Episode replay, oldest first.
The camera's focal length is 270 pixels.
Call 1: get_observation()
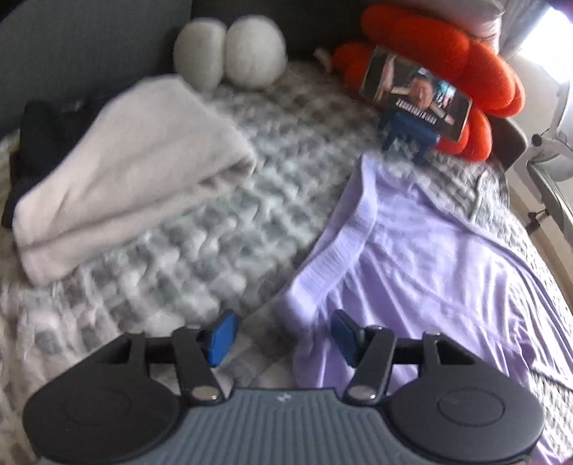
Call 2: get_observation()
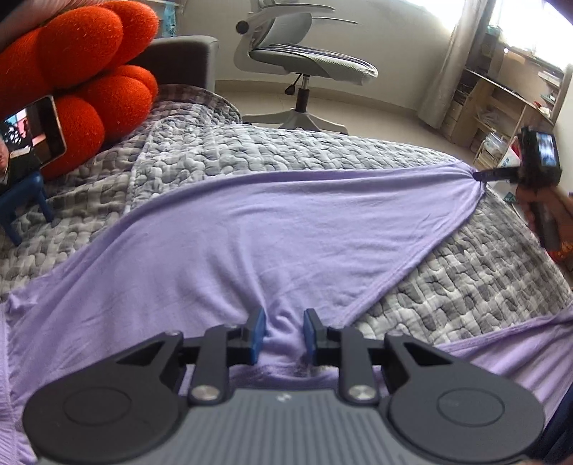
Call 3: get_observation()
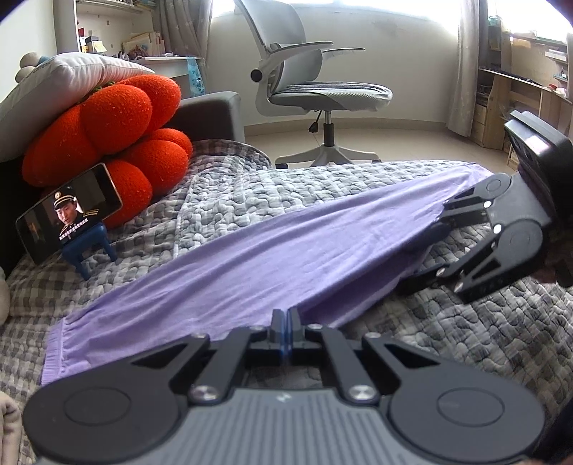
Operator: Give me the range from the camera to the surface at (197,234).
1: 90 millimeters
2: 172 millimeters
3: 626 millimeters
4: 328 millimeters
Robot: 4
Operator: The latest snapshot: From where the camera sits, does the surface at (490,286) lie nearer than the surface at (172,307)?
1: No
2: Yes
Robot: 2
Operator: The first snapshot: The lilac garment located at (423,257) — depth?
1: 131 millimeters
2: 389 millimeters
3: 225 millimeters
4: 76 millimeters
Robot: 3
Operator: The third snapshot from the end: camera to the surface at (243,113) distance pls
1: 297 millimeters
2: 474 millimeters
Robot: 1
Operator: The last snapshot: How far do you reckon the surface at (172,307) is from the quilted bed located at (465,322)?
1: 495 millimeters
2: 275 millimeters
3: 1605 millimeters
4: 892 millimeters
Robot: 2
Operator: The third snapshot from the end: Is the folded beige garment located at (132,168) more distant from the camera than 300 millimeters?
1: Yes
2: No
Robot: 2
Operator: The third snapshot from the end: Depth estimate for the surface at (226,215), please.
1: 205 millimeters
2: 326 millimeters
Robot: 1
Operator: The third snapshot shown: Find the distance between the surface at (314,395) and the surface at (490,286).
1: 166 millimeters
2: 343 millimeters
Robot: 1
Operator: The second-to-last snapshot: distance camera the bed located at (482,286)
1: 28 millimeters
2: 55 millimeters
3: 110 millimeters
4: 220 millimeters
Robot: 4
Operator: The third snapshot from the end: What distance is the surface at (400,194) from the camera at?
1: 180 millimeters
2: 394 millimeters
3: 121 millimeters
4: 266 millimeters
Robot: 4
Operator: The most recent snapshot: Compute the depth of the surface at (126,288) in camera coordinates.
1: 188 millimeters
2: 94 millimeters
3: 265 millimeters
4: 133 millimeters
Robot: 3
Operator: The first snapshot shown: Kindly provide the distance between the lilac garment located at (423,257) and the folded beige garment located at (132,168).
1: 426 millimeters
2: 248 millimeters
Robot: 2
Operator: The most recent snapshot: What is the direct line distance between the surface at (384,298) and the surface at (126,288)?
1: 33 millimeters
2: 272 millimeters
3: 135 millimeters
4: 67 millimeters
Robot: 2
